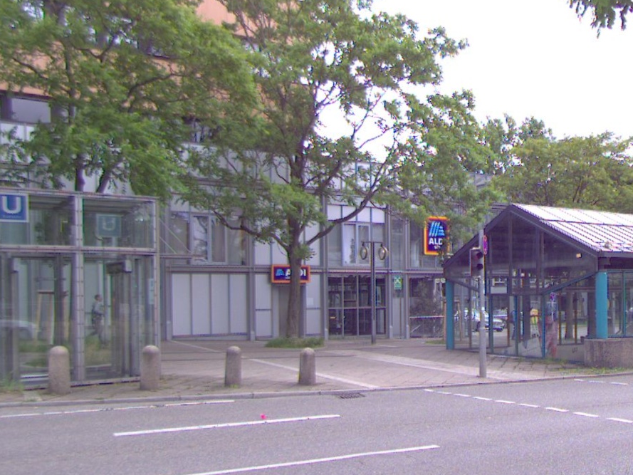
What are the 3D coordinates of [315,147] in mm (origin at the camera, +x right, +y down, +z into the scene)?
(37, -3247, 27373)

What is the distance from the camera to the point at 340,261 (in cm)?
3256

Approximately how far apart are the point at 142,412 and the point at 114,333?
5.18m

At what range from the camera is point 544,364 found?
16.9 metres

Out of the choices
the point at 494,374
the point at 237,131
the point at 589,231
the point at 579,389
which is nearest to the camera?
the point at 579,389

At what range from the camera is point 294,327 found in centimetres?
3206

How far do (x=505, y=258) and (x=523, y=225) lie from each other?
2.24 m

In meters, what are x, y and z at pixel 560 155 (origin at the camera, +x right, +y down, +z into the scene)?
(11.92, -3.96, 33.35)

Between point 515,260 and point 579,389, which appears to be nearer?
point 579,389

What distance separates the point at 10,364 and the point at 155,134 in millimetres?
7239

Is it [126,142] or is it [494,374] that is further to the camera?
[126,142]

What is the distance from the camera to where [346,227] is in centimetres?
3304

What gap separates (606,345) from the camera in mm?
17059

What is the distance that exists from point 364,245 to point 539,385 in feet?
50.1

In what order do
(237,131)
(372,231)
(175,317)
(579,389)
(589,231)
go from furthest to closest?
1. (372,231)
2. (175,317)
3. (237,131)
4. (589,231)
5. (579,389)

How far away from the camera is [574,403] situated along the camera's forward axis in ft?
33.4

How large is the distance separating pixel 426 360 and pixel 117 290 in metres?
7.81

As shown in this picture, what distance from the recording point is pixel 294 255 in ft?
87.2

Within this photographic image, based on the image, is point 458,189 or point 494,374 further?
point 458,189

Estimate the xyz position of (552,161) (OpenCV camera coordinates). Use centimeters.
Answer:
(1024, -328, 2969)

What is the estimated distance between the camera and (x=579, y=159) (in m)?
28.9

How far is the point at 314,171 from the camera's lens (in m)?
26.8

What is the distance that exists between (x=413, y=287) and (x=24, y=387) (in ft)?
92.5
